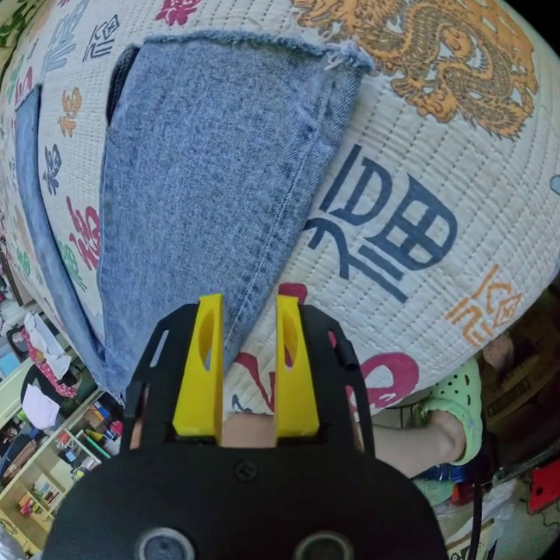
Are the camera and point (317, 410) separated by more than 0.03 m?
yes
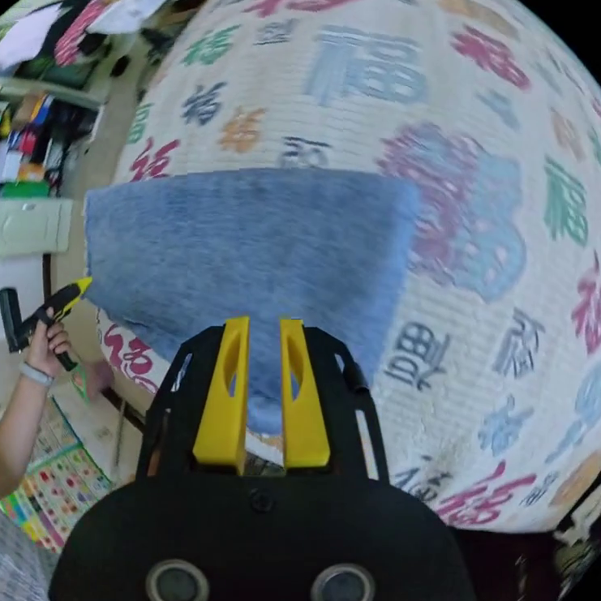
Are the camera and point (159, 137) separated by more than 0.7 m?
no
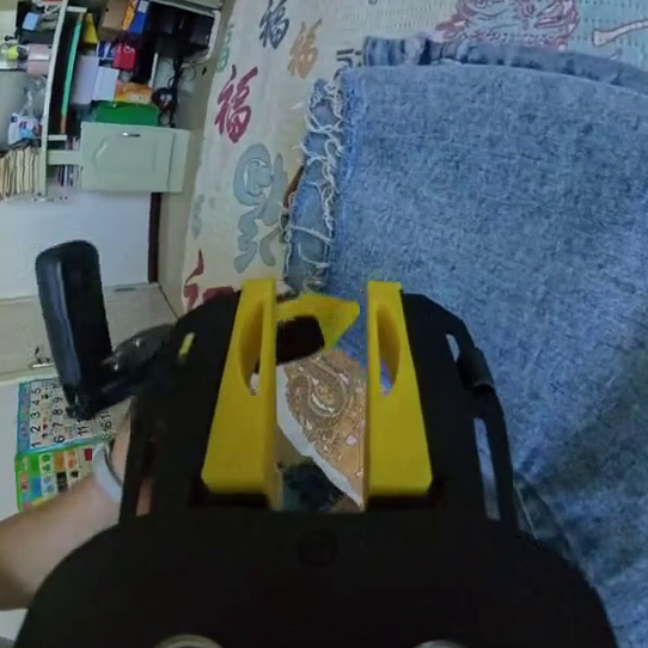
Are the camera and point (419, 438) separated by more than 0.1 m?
no
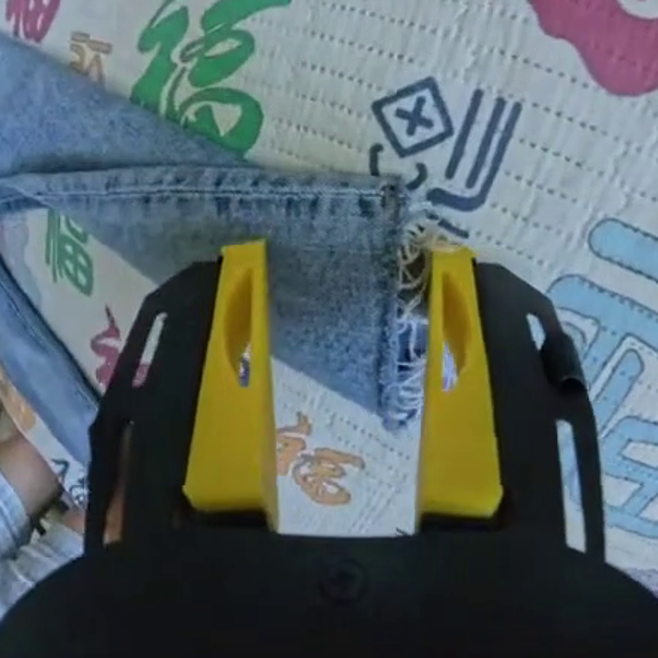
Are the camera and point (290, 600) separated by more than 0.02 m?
yes
